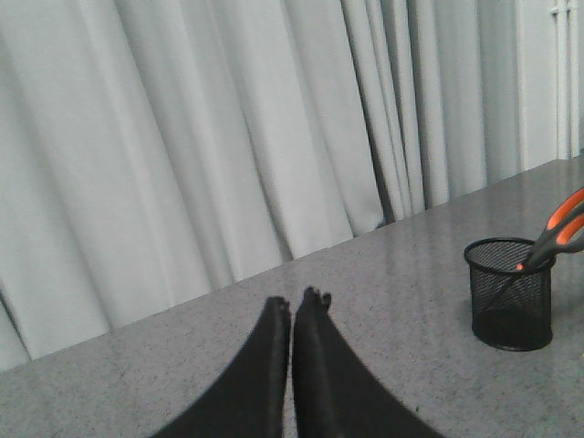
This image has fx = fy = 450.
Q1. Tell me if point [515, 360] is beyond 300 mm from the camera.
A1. yes

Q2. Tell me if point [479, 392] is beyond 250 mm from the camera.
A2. yes

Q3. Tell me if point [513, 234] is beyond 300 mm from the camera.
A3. yes

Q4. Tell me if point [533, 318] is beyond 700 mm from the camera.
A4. no

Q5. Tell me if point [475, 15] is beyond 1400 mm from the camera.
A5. no

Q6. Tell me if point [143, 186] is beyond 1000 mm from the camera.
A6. no

